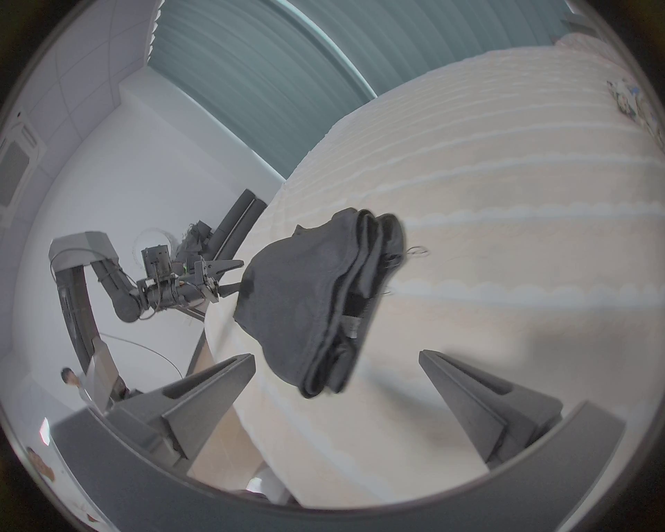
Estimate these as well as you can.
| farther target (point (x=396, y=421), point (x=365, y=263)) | Point (x=365, y=263). |
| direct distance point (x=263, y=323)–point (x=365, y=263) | 164 mm. |
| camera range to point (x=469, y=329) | 97 mm. |
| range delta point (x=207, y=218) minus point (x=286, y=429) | 1706 mm. |
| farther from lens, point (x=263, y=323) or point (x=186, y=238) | Point (x=186, y=238). |
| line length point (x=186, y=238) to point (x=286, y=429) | 2105 mm. |
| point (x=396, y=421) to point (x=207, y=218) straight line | 2414 mm. |
